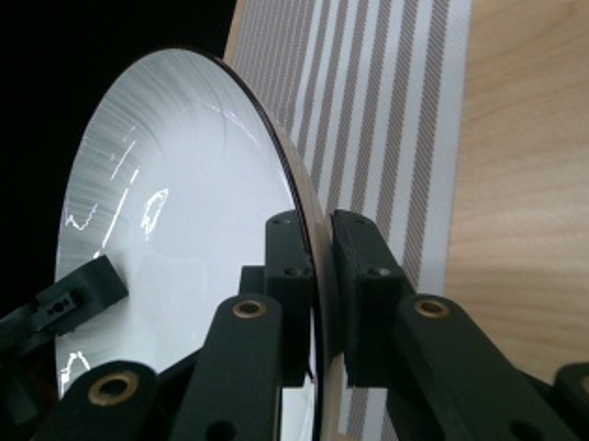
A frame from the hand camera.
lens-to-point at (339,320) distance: 0.084 m
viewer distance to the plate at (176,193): 0.170 m
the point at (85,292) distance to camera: 0.185 m
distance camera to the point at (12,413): 0.184 m
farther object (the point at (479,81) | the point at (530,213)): The point at (479,81)
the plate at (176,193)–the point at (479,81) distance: 0.163 m
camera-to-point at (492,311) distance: 0.178 m
